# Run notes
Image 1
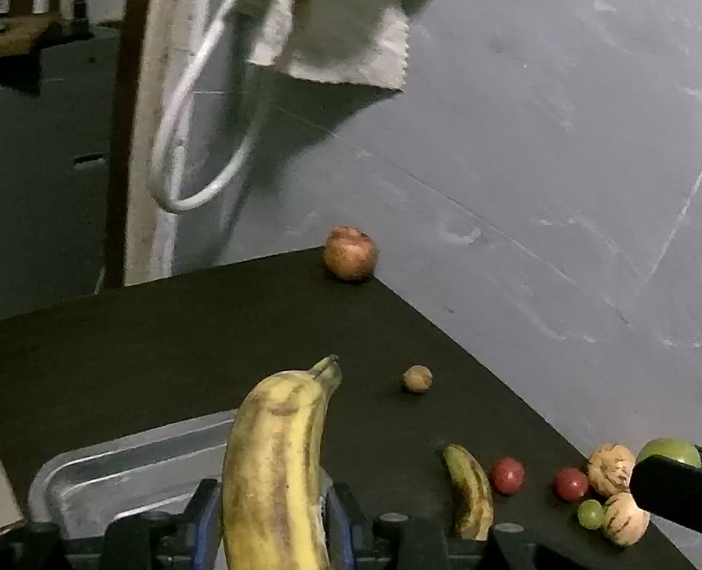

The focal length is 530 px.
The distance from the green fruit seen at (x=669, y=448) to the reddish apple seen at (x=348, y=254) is 48.8 centimetres.
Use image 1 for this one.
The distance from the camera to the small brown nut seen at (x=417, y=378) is 49.2 centimetres.
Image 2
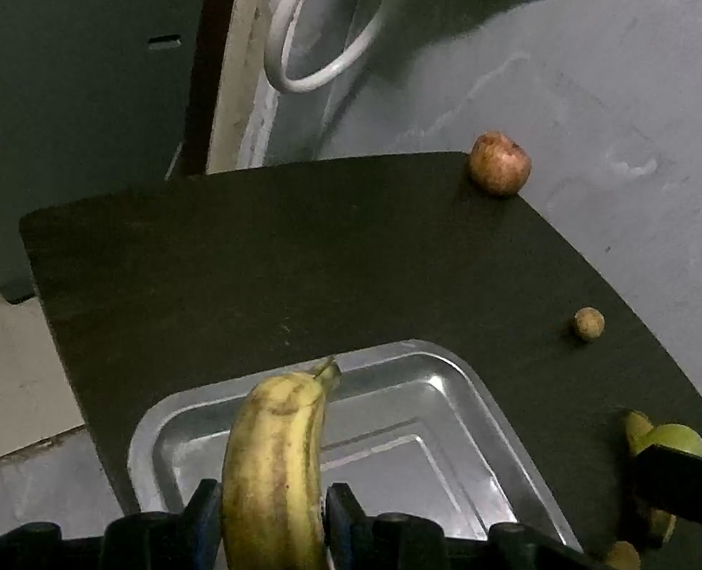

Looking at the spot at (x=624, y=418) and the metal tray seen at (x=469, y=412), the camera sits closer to the metal tray seen at (x=469, y=412).
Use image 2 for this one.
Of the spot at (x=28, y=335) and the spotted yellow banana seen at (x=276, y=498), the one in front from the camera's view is the spotted yellow banana seen at (x=276, y=498).
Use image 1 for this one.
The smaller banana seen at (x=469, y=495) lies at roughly 38.3 centimetres from the camera.
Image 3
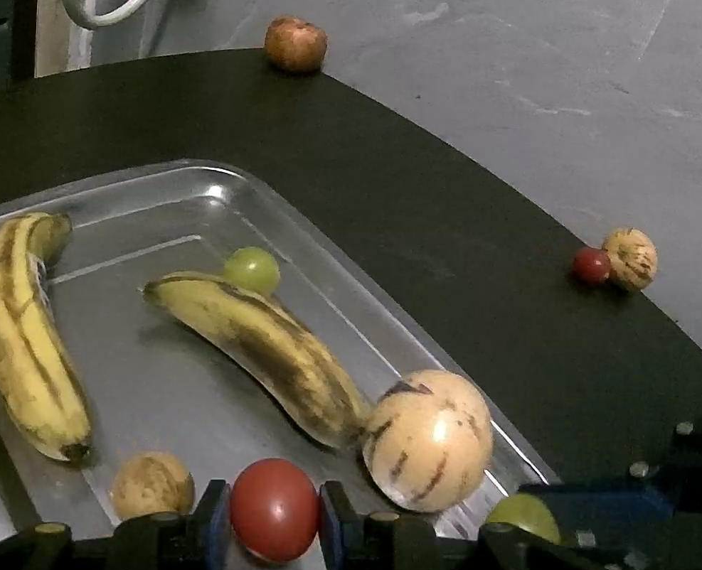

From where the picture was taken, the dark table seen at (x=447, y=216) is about 39.3 centimetres away.
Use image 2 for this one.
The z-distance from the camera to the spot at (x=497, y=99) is 55.1 centimetres.
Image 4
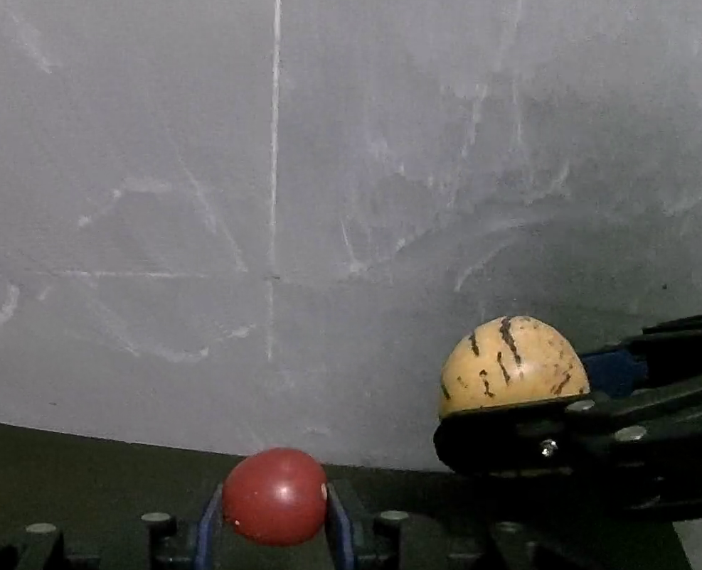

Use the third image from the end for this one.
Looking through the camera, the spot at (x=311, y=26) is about 65.0 centimetres away.
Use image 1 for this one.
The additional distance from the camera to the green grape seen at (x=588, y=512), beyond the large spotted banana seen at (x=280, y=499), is 27.5 centimetres.
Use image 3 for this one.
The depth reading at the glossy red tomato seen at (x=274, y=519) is 13.7 centimetres.
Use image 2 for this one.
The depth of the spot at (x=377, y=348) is 30.2 centimetres.
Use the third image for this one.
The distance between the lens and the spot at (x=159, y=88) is 40.8 centimetres.
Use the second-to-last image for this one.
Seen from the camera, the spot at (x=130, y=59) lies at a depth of 71.0 centimetres.
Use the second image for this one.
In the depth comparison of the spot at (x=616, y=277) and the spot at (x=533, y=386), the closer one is the spot at (x=533, y=386).
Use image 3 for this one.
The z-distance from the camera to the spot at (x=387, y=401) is 18.9 centimetres.
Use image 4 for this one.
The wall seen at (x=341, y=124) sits 27.5 centimetres from the camera.
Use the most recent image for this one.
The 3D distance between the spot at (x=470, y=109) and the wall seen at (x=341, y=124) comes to 7.1 centimetres.
